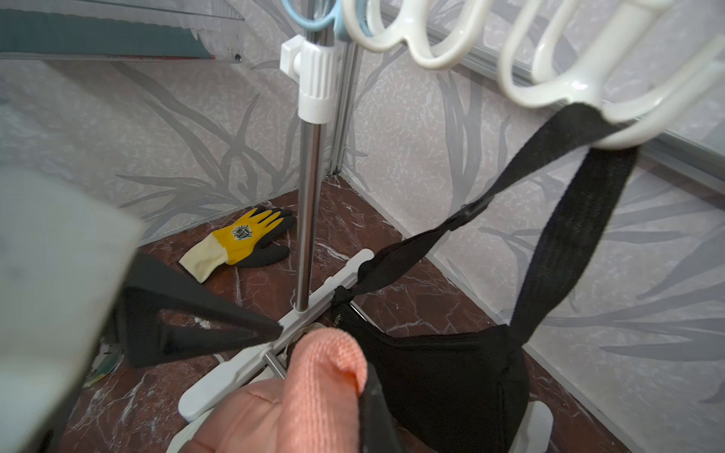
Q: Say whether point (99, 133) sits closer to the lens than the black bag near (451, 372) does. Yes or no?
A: No.
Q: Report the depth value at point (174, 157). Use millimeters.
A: 510 mm.
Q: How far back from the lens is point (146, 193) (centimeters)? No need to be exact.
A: 52 cm.
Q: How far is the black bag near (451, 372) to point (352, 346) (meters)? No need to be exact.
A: 0.23 m.
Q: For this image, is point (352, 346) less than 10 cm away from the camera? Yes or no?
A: Yes.
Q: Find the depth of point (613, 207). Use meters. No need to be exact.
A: 0.11 m.
